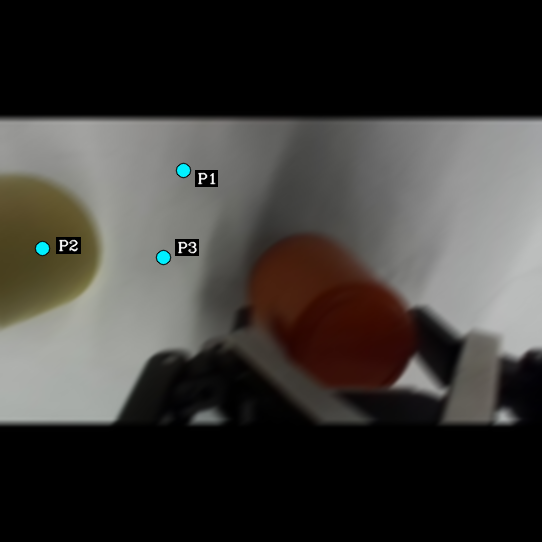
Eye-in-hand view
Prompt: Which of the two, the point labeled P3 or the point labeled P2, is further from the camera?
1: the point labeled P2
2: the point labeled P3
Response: 2

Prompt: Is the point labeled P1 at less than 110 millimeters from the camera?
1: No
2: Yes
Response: 1

